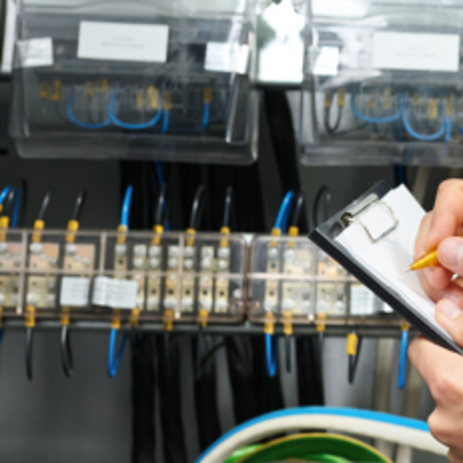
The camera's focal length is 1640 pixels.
Pick the nearer of the terminal block at [303, 285] and the clipboard.
Answer:
The clipboard.
